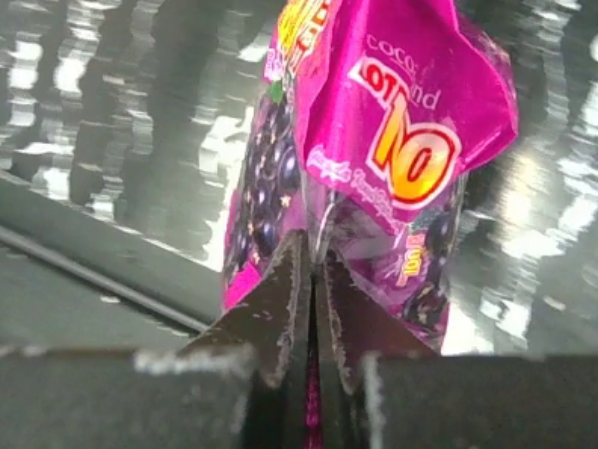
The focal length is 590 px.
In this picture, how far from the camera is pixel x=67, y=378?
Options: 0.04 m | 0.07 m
0.04 m
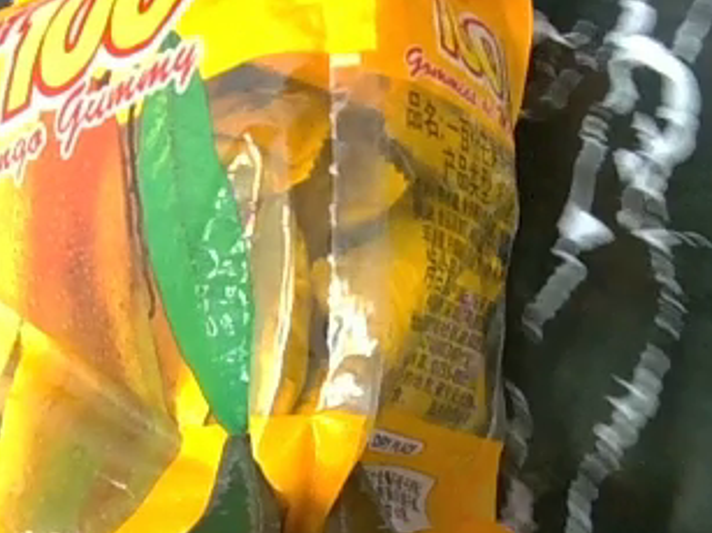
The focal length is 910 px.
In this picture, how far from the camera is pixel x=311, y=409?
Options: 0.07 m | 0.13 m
0.13 m
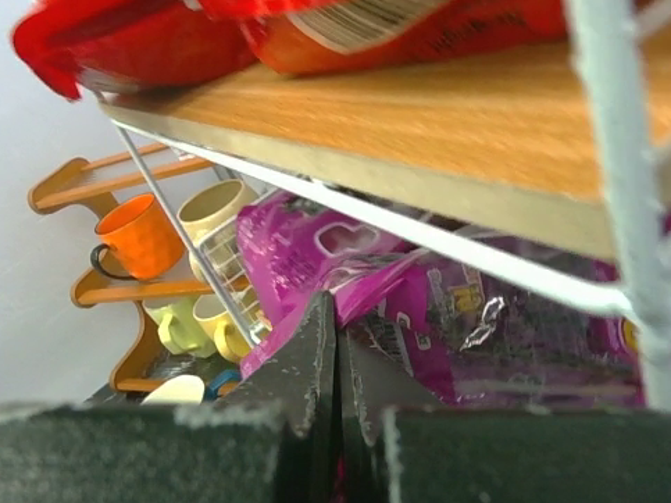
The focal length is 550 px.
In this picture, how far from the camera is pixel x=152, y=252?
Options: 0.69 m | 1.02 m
0.69 m
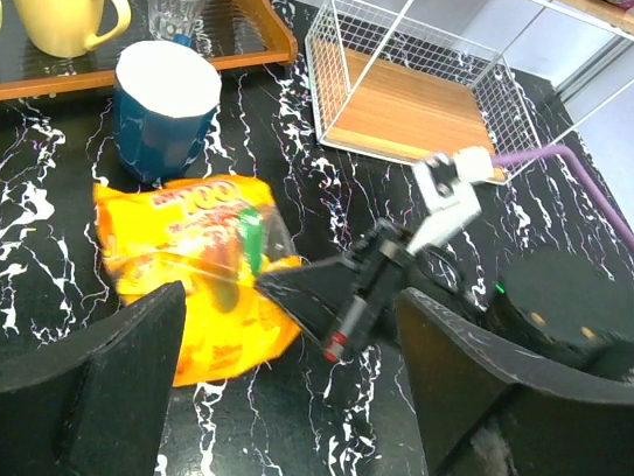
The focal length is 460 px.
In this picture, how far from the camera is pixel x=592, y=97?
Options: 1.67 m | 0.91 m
0.91 m
